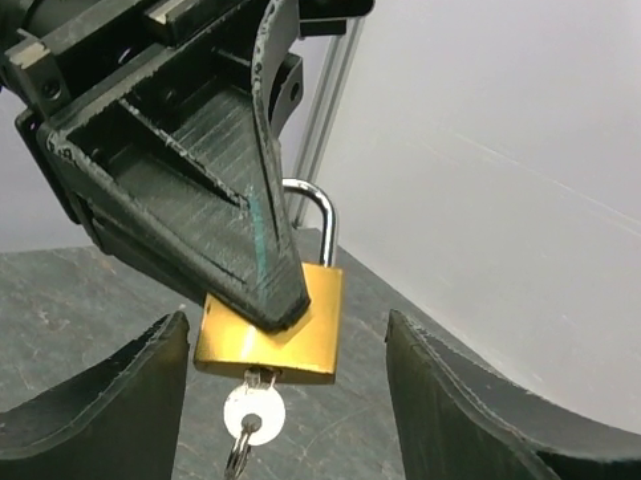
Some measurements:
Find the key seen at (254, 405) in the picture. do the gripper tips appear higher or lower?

higher

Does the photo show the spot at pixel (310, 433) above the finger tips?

no

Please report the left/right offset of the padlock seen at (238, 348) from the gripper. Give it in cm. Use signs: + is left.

1.2

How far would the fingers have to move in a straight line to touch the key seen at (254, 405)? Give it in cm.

2.3

